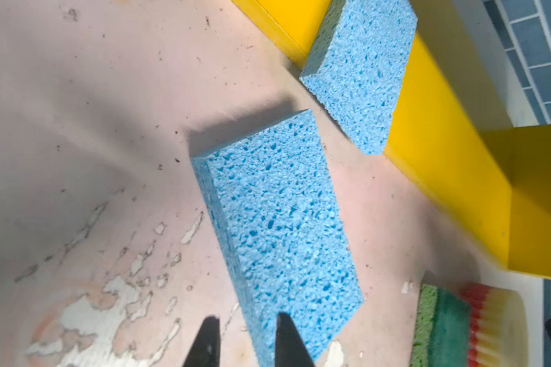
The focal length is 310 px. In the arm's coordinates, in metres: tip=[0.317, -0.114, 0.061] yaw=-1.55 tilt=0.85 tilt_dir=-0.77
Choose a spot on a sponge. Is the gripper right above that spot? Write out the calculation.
Sponge: at (279, 224)
Spot straight below the gripper: (164, 284)
Error right in the picture ≈ 0.041 m
Error up in the picture ≈ 0.023 m
Picture right, in the arm's axes = (cos(yaw), sin(yaw)) = (cos(-1.55), sin(-1.55)) = (0.021, -1.000)
Picture up, in the arm's axes = (-sin(yaw), cos(yaw)) = (1.000, 0.021)
Move = error right × picture right + error up × picture up = 0.041 × (0.021, -1.000) + 0.023 × (1.000, 0.021) = (0.024, -0.041) m
New position = tip + move = (0.317, -0.114) + (0.024, -0.041) = (0.341, -0.155) m
Distance to move = √(0.024² + (-0.041)²) = 0.048 m
Lined up (within 0.02 m)? 0.048 ≥ 0.02, so no
